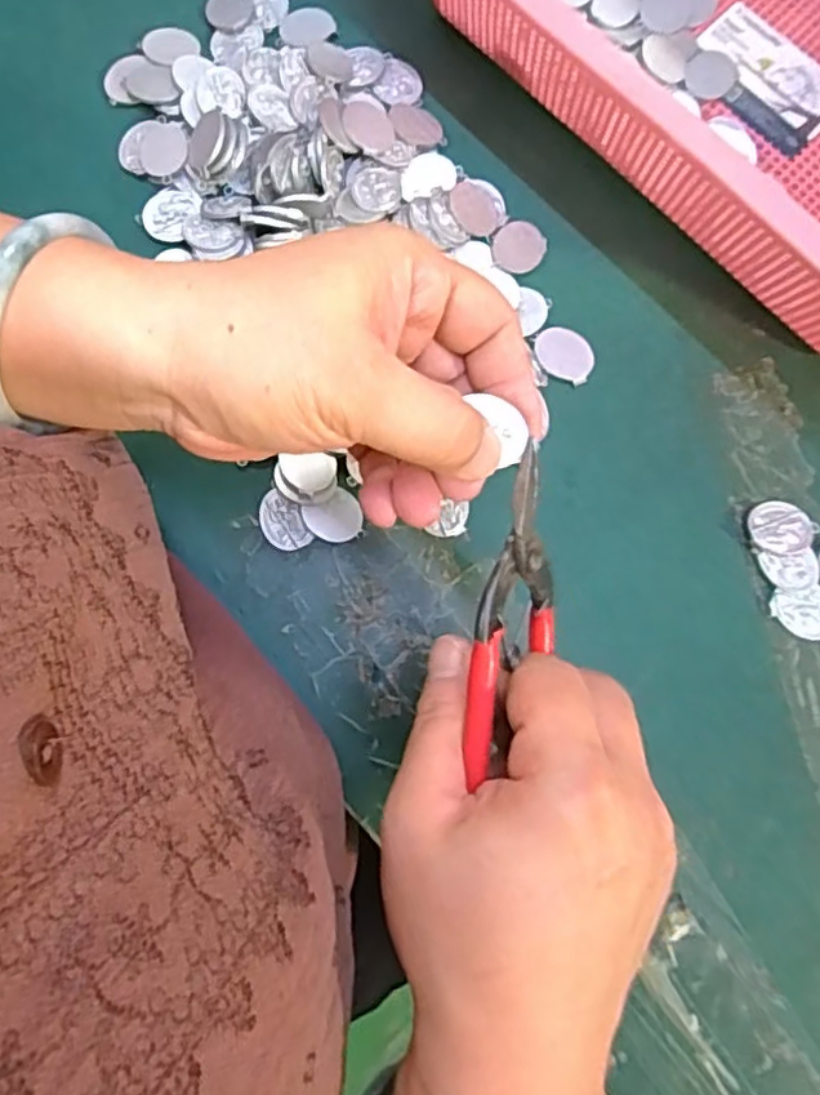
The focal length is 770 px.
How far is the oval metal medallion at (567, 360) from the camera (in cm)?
31.8
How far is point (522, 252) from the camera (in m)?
0.325
